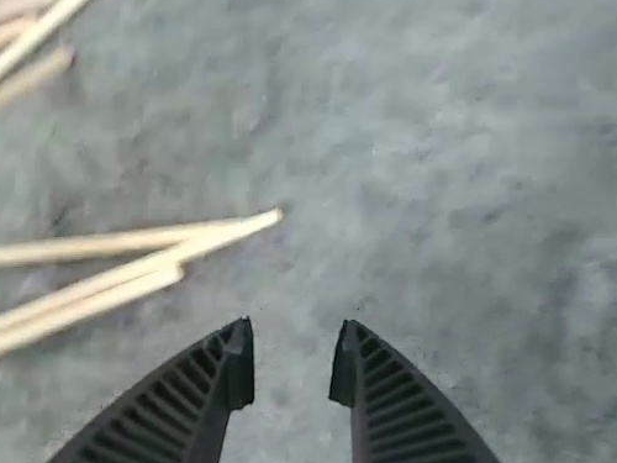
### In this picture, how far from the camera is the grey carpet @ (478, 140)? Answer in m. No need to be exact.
Approx. 0.17 meters.

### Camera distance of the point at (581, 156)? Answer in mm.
Approx. 166 millimeters.

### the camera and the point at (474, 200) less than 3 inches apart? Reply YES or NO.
NO.

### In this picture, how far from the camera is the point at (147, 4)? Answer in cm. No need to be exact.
Approx. 21 centimeters.

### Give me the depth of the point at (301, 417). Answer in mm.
Approx. 165 millimeters.

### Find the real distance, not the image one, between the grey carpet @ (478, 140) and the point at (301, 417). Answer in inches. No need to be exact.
Approx. 4 inches.

